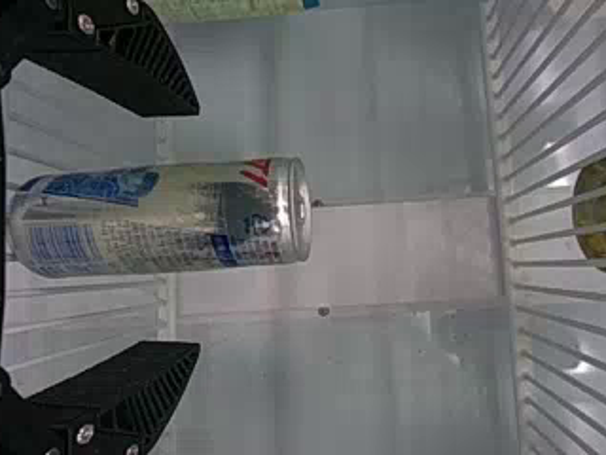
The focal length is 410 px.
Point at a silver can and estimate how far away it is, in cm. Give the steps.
Position in the image: (178, 217)
Edges: (156, 168), (163, 272)
Size in pixels = √((163 - 156)² + (272 - 168)²) = 104 px
True size ≈ 4.9 cm
Depth = focal length · true size / size in pixels = 410 · 4.9 / 104 = 19.3 cm
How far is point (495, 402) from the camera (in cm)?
33.0
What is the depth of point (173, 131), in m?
0.37
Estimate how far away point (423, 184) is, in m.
0.35
